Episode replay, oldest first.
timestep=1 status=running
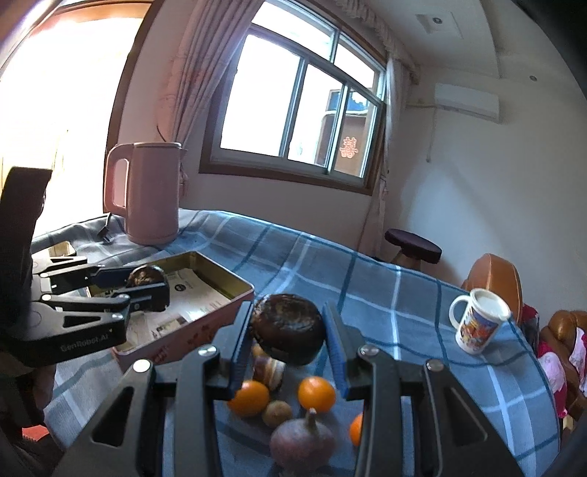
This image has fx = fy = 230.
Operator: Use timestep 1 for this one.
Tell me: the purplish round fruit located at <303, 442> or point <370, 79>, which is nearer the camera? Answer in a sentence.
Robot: The purplish round fruit located at <303, 442> is the nearer one.
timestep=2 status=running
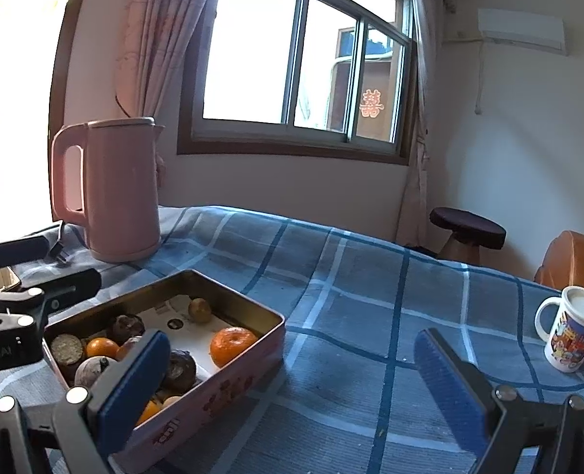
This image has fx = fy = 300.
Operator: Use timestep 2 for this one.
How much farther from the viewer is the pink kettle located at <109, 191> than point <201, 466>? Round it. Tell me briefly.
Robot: Something like 0.23 m.
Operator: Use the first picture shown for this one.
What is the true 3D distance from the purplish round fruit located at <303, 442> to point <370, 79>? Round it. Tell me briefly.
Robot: Somewhere around 2.83 m.
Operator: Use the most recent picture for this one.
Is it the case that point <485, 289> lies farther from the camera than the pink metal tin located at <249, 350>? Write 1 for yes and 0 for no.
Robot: 1
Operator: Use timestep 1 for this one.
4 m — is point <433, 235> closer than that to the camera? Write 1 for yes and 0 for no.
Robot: 1
